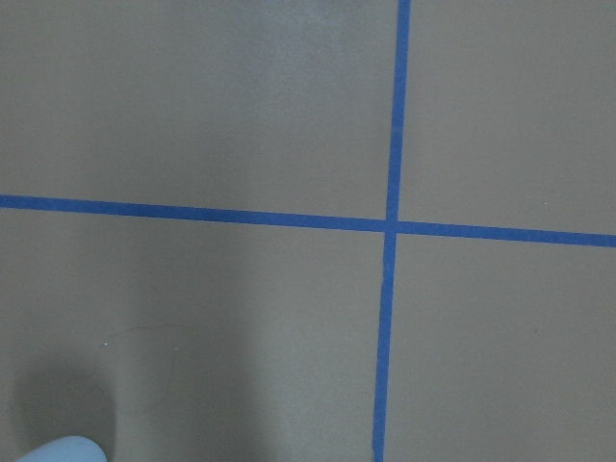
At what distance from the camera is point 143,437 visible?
35.5cm

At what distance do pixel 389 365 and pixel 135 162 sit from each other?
262 mm

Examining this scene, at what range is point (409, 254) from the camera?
14.27 inches

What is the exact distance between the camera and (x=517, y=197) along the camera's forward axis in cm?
36.6

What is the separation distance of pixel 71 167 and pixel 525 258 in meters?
0.37

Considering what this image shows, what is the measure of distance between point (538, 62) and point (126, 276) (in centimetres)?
37.7

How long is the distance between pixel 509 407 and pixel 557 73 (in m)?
0.28

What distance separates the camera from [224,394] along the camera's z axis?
1.173 ft

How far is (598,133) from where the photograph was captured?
0.37m

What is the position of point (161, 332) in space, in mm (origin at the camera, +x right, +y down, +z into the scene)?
(-117, 82, 354)

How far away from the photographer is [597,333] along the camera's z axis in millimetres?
371

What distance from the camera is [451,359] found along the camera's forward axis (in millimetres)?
366

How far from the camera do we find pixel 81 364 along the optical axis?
35.2cm

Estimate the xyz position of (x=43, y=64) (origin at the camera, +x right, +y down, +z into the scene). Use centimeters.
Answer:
(-20.7, -13.0, 34.7)

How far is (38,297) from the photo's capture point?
0.35 meters

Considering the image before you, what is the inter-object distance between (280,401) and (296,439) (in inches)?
1.33

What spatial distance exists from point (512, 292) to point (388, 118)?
0.18 m

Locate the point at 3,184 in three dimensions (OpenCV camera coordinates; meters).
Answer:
(-0.239, -0.035, 0.347)
